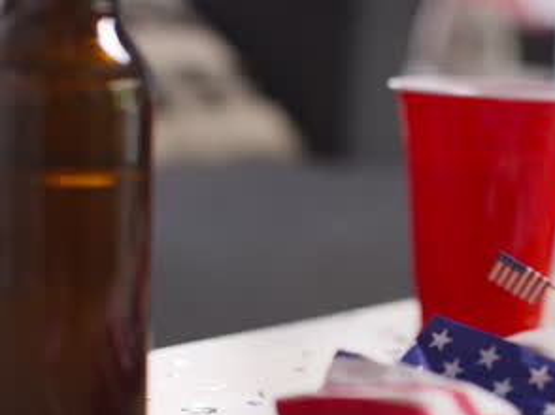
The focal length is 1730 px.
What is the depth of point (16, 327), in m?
0.596
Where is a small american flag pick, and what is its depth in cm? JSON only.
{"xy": [520, 278], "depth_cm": 77.8}
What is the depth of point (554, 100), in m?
0.827
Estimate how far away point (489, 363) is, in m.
0.687
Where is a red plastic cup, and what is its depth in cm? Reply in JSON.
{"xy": [484, 189], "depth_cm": 83.7}
